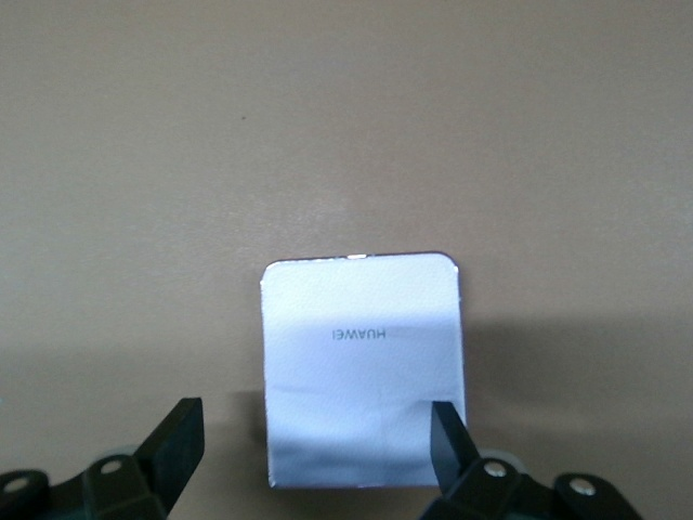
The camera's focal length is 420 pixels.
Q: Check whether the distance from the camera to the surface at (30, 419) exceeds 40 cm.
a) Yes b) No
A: b
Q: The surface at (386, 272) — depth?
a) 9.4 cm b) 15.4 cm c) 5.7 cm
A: b
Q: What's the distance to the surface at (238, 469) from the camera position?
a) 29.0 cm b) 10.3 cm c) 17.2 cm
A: c
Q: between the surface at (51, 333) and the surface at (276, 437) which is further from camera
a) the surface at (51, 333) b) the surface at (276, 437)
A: a
